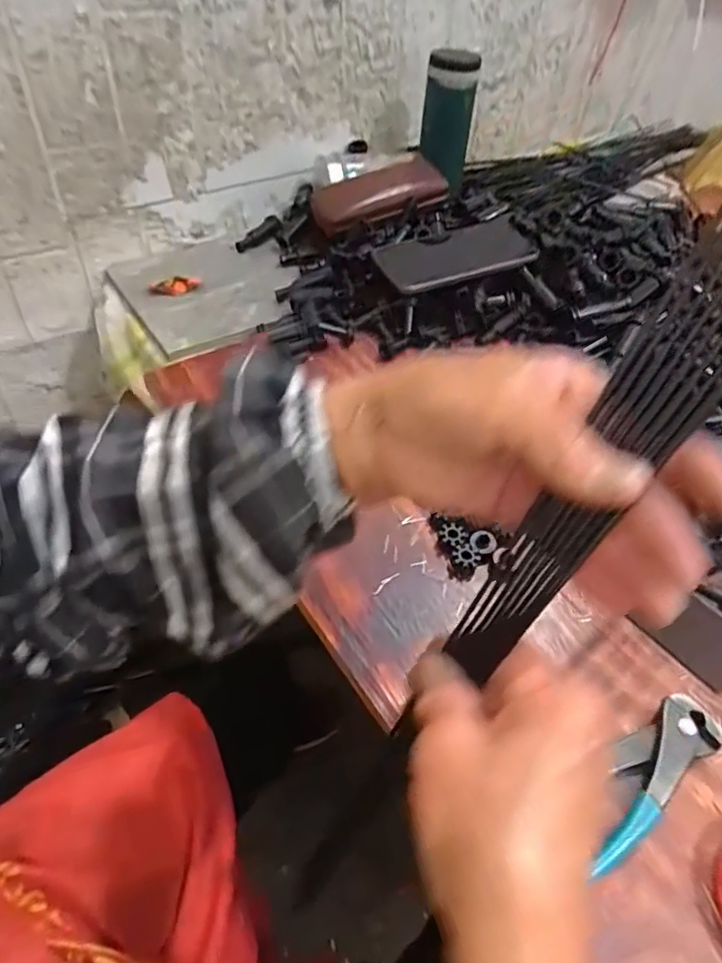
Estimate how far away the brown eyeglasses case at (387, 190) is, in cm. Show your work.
Edge pixels: (312, 218), (440, 173)
Physical size ≈ 15.5 cm
Apparent size = sqrt((440 - 312)^2 + (218 - 173)^2) = 136 px
Focal length ≈ 580 px
Depth = focal length * physical size / apparent size = 580 * 15.5 / 136 = 66.1 cm
